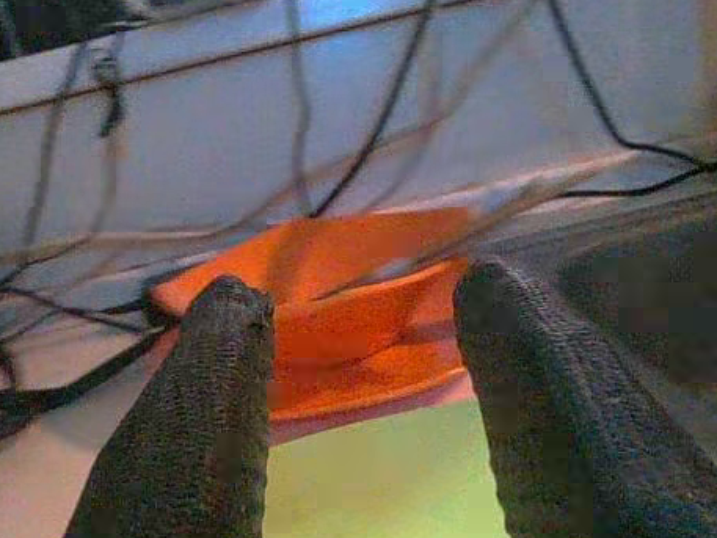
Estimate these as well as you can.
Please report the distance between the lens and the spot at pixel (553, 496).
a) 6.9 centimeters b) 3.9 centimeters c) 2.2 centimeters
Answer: a
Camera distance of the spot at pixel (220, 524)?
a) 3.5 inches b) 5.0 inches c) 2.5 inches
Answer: c
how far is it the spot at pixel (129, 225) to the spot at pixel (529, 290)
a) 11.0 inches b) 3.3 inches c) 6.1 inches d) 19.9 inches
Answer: d
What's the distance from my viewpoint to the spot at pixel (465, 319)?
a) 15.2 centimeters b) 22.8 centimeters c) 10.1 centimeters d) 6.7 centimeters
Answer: c
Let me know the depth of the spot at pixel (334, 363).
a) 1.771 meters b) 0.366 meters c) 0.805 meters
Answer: b
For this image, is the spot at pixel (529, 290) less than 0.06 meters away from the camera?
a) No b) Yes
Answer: a
